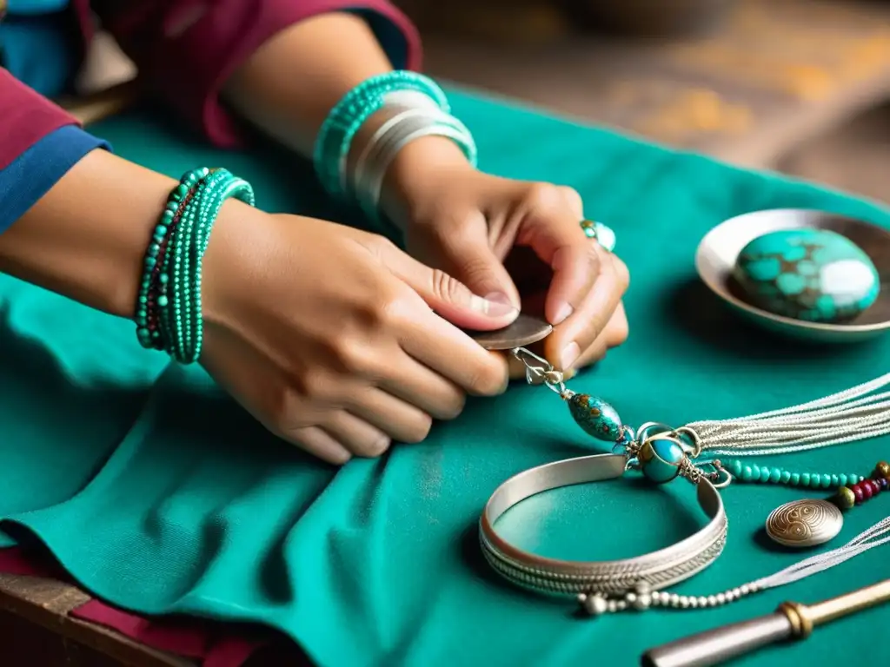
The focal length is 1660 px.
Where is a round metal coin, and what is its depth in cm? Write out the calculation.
Pixel: (514, 333)
Edge pixels: (476, 341), (552, 326)
Apparent span = sqrt((552 - 476)^2 + (341 - 326)^2) = 77 px
True span: about 2.4 cm
Depth = focal length * true span / apparent span = 1660 * 2.4 / 77 = 51.7 cm
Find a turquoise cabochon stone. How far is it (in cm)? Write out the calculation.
Pixel: (807, 274)
Edge pixels: (736, 266), (879, 286)
Apparent span = sqrt((879 - 736)^2 + (286 - 266)^2) = 144 px
True span: about 4.9 cm
Depth = focal length * true span / apparent span = 1660 * 4.9 / 144 = 56.5 cm
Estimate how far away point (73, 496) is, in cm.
51.9
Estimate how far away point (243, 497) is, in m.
0.508
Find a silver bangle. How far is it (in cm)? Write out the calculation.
Pixel: (598, 575)
Edge pixels: (479, 528), (719, 555)
Apparent span = sqrt((719 - 479)^2 + (555 - 528)^2) = 242 px
True span: about 6.7 cm
Depth = focal length * true span / apparent span = 1660 * 6.7 / 242 = 46.0 cm
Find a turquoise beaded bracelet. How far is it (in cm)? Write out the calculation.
Pixel: (182, 262)
Edge pixels: (159, 347), (208, 170)
Apparent span = sqrt((208 - 159)^2 + (347 - 170)^2) = 184 px
True span: about 5.7 cm
Depth = focal length * true span / apparent span = 1660 * 5.7 / 184 = 51.4 cm
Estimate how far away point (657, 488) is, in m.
0.504
